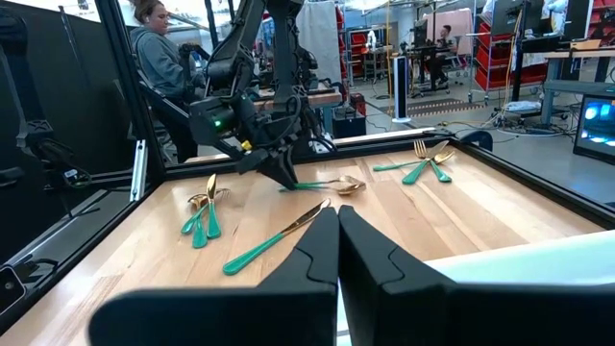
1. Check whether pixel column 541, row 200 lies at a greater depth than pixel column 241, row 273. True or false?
true
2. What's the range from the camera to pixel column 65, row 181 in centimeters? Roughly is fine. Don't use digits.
seventy-nine centimetres
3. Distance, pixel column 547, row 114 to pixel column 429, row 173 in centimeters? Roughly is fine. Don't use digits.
three hundred forty-six centimetres
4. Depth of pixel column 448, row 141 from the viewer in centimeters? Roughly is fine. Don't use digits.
seventy-two centimetres
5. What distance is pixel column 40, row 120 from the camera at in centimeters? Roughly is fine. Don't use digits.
seventy-five centimetres
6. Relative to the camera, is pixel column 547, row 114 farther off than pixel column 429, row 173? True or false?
true
